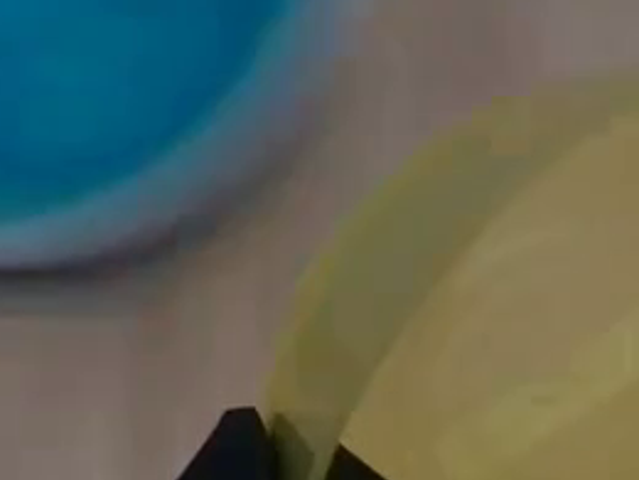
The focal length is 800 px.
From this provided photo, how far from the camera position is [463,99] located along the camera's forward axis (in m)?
0.261

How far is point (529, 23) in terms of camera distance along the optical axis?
26.4 centimetres

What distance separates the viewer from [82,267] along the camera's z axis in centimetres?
24.7

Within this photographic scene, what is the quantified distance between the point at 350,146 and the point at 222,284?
0.058m

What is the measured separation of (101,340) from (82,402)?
0.83 inches

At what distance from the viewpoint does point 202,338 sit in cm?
25.1

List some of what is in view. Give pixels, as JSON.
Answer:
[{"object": "yellow bowl", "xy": [620, 328]}]

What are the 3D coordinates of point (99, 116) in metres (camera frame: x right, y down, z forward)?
(-0.069, -0.038, 0.246)

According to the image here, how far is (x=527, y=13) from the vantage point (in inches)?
10.38

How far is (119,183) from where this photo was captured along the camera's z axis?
24.2 centimetres

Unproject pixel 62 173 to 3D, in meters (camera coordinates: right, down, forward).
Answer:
(-0.079, -0.021, 0.241)

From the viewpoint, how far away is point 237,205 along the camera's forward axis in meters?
0.253

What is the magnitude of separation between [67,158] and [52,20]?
1.71 inches

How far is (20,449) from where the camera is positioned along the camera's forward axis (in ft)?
0.799
